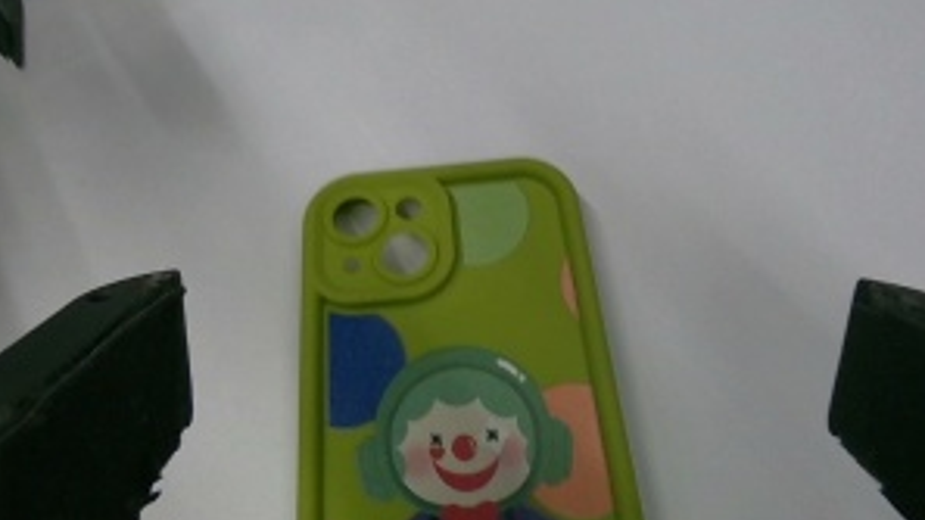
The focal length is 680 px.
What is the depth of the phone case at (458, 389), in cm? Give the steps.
Physical size ≈ 7.3 cm
Endpoints: (303, 389), (615, 389)
Size in pixels = 615 − 303 = 312 px
Distance from the camera = focal length × physical size / size in pixels = 680 × 7.3 / 312 = 15.9 cm
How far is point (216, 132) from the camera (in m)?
0.216
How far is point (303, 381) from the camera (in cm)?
16.4
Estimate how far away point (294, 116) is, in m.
0.217
